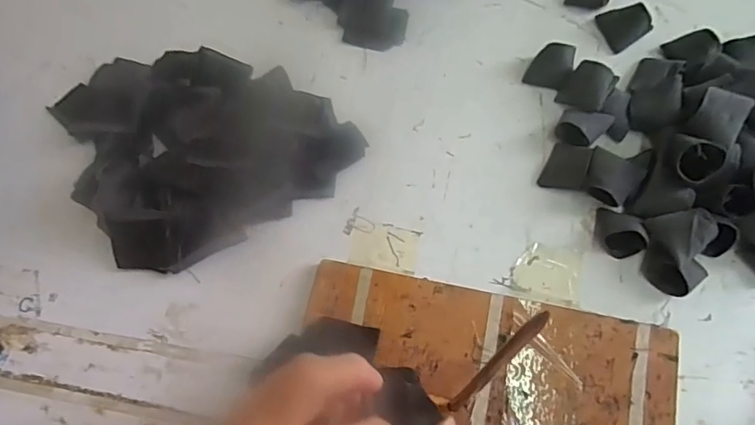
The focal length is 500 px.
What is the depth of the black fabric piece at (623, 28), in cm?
45.2
